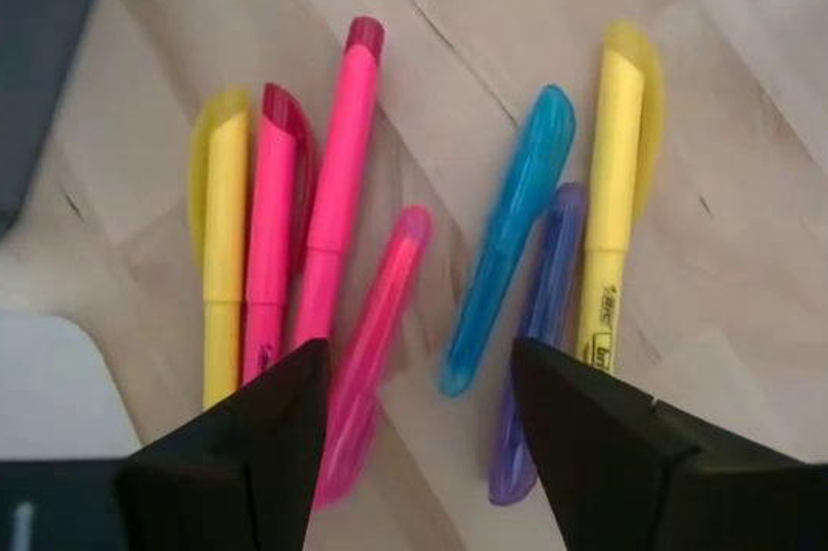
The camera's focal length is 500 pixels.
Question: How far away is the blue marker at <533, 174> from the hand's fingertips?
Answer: Roughly 6.2 centimetres

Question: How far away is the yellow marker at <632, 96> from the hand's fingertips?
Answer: Roughly 9.1 centimetres

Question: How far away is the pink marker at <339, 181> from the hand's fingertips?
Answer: Roughly 5.6 centimetres

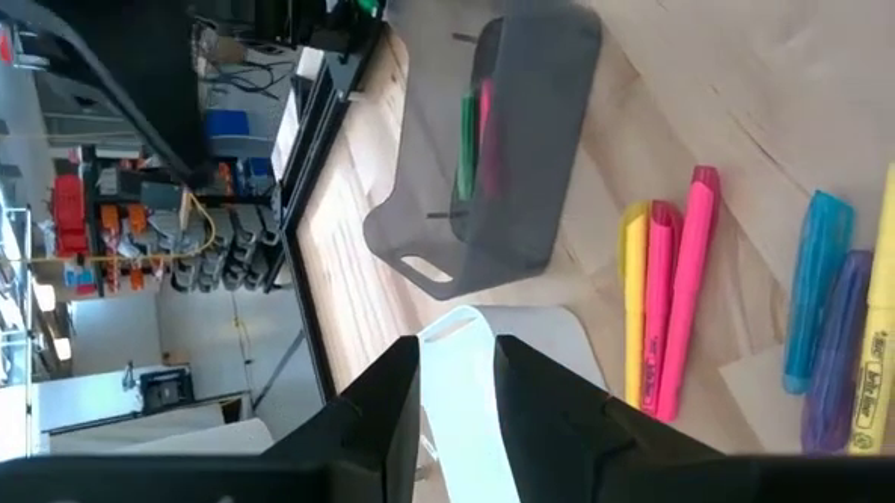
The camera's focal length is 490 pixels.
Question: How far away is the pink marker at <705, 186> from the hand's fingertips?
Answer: Roughly 18.7 centimetres

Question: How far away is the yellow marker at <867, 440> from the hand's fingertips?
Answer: Roughly 19.6 centimetres

